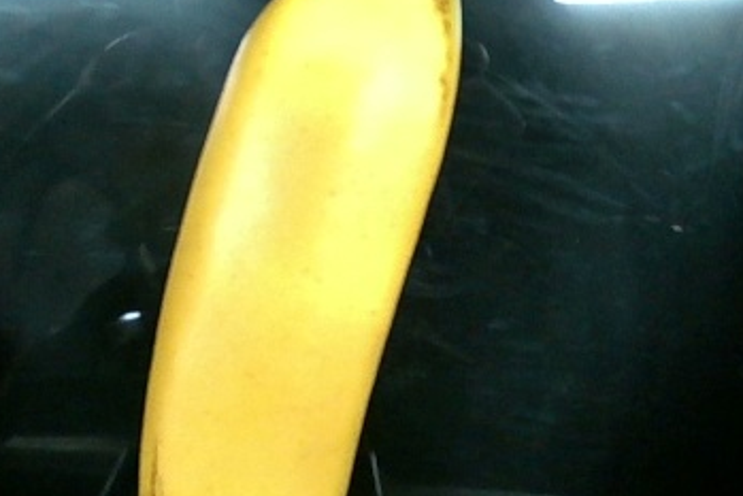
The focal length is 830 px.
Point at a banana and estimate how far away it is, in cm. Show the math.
Pixel: (322, 154)
Endpoints: (166, 282), (386, 332)
Apparent span = √((386 − 166)² + (332 − 282)²) = 226 px
Actual span ≈ 3.4 cm
Depth = focal length × actual span / apparent span = 830 × 3.4 / 226 = 12.5 cm
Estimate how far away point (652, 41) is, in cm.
16.3
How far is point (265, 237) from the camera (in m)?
0.116
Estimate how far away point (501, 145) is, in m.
0.169
